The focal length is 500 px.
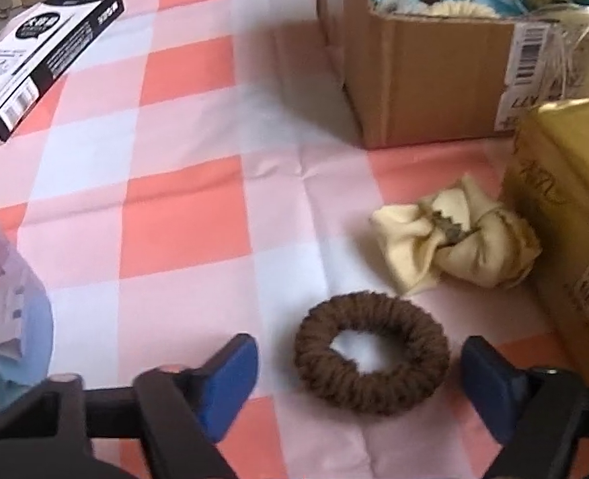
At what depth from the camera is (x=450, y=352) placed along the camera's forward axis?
0.160m

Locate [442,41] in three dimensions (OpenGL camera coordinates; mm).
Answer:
(54, 75, -173)

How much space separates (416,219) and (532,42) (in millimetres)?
88

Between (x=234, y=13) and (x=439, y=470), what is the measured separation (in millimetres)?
297

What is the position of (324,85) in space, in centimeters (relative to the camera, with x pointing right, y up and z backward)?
(1.5, 8.0, -25.4)

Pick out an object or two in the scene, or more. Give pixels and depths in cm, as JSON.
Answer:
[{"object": "cardboard box", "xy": [434, 91], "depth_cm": 19.3}, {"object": "cream scrunchie", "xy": [454, 240], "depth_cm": 17.0}, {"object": "black-and-white carton", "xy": [31, 60], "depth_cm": 27.3}, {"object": "brown scrunchie", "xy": [372, 353], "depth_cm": 16.2}]

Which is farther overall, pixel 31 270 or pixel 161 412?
pixel 31 270

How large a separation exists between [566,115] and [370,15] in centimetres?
7.9

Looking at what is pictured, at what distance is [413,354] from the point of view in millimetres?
151

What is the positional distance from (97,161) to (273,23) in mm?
145

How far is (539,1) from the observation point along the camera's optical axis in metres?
0.211

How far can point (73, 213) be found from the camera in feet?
0.713

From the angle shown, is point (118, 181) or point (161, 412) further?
point (118, 181)

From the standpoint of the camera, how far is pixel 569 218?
139 mm

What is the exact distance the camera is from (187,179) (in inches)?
8.76

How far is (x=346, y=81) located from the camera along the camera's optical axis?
23.7 centimetres

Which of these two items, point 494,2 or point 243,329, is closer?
point 243,329

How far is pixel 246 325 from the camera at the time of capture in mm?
175
